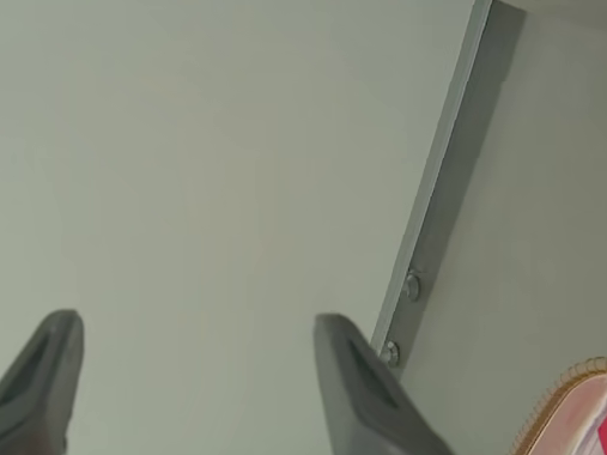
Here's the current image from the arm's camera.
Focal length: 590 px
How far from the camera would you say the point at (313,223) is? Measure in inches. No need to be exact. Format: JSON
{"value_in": 29}
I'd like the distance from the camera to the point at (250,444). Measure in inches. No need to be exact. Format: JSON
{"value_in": 33}
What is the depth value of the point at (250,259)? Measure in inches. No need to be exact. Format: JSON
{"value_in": 28}
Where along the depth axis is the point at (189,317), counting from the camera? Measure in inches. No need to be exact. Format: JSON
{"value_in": 29}
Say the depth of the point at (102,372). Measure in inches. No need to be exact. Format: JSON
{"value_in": 28}
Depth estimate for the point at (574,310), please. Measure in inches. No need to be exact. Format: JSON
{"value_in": 25}
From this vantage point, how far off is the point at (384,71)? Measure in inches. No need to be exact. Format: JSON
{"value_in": 27}
